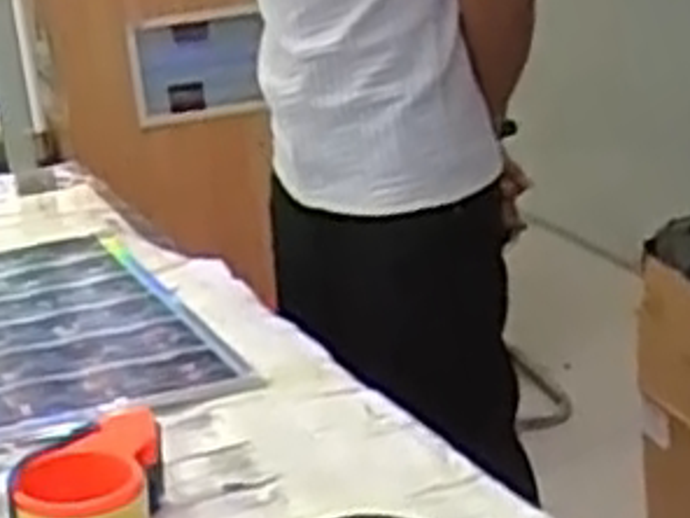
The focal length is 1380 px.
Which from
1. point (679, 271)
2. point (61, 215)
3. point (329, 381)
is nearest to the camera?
point (329, 381)

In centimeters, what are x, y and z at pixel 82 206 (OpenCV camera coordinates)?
(-33.9, -6.8, 177.9)

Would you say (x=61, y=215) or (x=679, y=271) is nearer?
(x=61, y=215)

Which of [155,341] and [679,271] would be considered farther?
[679,271]

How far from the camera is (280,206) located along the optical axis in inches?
58.64

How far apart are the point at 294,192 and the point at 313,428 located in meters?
0.459

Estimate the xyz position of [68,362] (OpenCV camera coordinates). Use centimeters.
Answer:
(-24.4, 9.2, 121.8)

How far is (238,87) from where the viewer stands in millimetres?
2209

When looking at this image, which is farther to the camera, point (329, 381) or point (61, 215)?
point (61, 215)

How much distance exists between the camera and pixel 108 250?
1.547m

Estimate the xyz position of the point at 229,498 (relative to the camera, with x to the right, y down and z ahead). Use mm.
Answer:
(-76, 157, 911)

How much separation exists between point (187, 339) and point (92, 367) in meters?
0.094

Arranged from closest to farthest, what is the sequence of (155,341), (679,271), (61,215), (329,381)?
(329,381) → (155,341) → (61,215) → (679,271)

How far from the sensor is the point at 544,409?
2.744 metres

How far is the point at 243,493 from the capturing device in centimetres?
91.5

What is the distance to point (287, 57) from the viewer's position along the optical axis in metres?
1.431

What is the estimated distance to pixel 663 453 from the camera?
79.31 inches

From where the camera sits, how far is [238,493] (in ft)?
3.004

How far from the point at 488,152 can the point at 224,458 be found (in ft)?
1.834

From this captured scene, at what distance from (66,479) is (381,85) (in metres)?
0.684

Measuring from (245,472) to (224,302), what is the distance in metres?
0.433

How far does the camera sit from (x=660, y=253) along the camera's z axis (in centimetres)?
205.1

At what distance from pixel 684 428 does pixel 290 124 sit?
814mm
